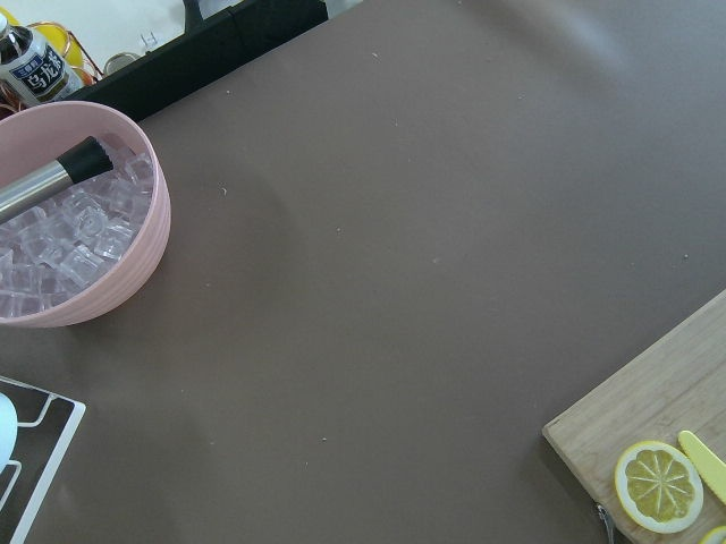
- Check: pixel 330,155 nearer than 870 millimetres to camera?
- Yes
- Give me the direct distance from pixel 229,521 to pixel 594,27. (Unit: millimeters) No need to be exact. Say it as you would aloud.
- Five hundred seventy-seven millimetres
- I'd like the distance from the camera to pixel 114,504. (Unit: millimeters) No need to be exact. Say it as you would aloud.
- Four hundred seven millimetres
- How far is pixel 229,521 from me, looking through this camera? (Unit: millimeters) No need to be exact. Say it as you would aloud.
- Three hundred ninety-four millimetres
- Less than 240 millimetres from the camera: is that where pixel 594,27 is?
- No
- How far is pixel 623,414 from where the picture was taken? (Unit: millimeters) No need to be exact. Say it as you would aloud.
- Three hundred eighty-two millimetres
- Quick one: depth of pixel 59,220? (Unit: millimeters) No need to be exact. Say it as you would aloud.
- Four hundred thirty-two millimetres
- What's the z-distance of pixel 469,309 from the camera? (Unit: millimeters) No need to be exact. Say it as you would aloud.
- Four hundred forty-one millimetres
